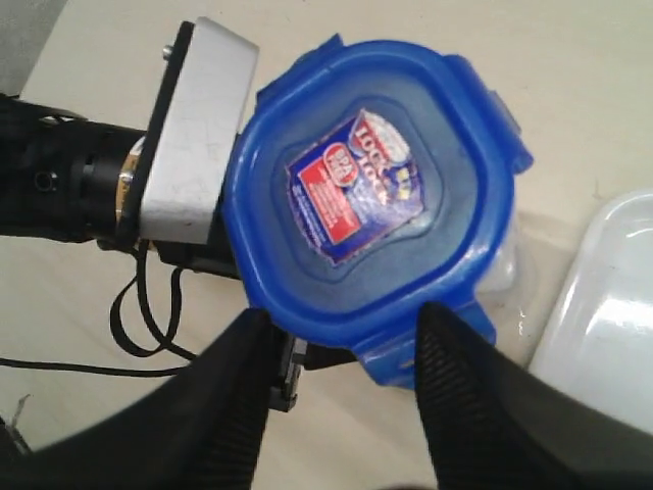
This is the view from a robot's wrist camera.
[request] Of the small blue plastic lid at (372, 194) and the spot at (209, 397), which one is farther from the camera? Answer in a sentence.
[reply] That would be the small blue plastic lid at (372, 194).
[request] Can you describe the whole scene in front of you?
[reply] A rounded lid with a blue rim and a red and blue label sits in the middle of the view, next to a black robot arm with a silver part and a looping cable. Two dark, blurry fingers reach in from the bottom edge, and a shiny white object with rounded corners is partly visible on the right. Everything is over a plain, light-colored surface.
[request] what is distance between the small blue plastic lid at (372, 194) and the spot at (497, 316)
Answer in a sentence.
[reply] It comes to 7.2 in.
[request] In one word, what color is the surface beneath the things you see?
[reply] Beige
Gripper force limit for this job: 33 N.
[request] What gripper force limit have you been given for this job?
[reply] 33 N
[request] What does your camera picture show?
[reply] A blue-rimmed food container lid with a colorful label is held by a black and silver robotic gripper above a pale surface, with a white object off to the right.
